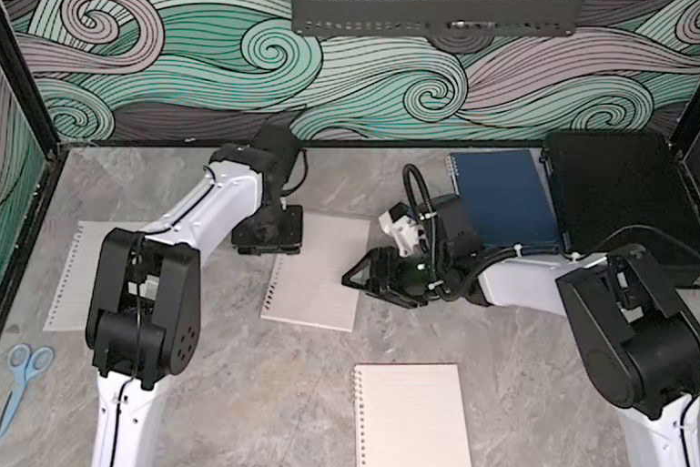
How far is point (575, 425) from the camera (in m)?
0.891
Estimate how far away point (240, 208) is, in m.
0.733
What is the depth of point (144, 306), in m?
0.632
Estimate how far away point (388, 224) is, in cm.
98.8
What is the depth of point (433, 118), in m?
1.240
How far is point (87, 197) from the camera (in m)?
1.158
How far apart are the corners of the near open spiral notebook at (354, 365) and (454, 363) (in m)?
0.143
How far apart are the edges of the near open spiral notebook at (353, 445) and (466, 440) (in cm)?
15.0
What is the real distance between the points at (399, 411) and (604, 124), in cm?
70.1
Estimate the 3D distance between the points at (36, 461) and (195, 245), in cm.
45.5
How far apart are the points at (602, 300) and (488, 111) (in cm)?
69.1
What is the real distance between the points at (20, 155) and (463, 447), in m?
0.887
